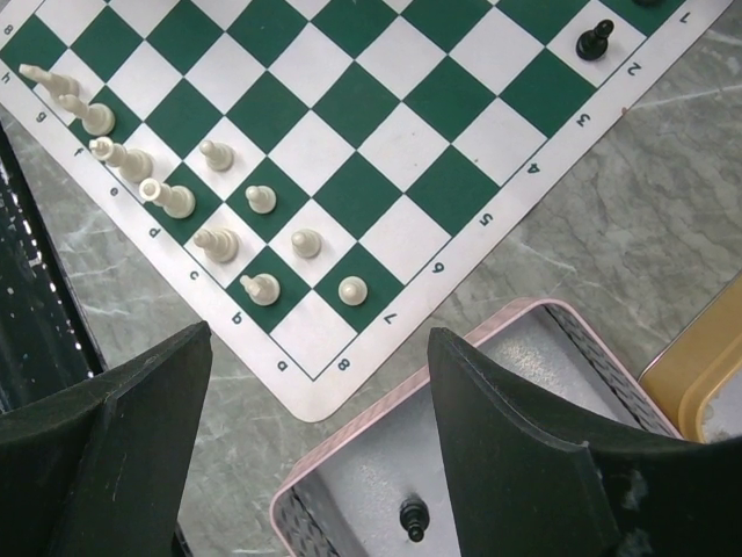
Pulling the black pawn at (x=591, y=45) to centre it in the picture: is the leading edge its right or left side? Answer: left
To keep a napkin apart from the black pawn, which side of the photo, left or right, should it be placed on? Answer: left
